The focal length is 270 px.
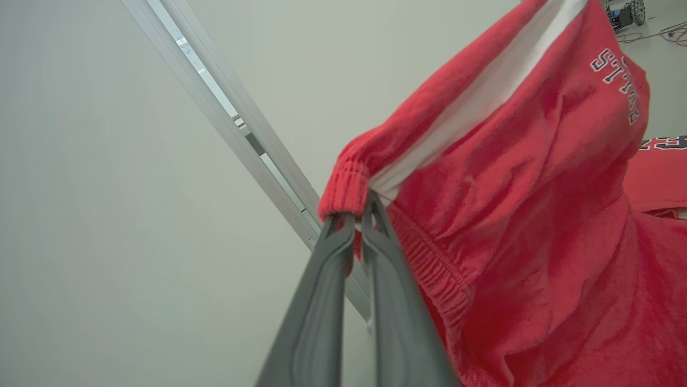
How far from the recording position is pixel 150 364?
1.499ft

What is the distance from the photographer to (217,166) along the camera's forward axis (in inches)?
18.80

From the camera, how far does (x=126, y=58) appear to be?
404 mm

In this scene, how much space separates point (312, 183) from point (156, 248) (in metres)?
0.296

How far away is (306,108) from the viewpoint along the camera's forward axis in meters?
0.536

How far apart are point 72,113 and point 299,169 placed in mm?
363

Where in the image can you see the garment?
(517, 187)

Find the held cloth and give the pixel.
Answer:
[664, 170]

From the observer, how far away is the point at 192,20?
0.436 metres

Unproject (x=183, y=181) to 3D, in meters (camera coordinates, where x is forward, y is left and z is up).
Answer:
(0.457, 0.275, 0.022)

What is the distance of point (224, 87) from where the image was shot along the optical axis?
47.0cm

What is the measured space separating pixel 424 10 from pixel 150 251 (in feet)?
2.588

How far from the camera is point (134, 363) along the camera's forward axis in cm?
44.7

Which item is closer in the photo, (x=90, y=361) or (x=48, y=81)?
(x=48, y=81)

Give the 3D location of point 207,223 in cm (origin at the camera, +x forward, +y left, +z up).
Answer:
(47.9, 24.3, -5.3)

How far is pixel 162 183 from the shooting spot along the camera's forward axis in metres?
0.443

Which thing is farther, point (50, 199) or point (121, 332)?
point (121, 332)

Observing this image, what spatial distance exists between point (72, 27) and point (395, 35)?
0.597 meters
